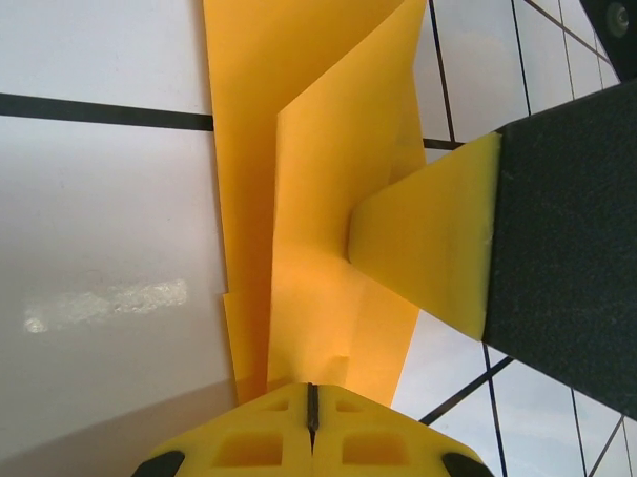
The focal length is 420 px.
the orange-yellow sheet at column 314, row 57 alignment move from the tool axis: 0.0 cm to the right / 7.0 cm up
the orange-yellow sheet at column 314, row 57 range from camera: 12.3 cm
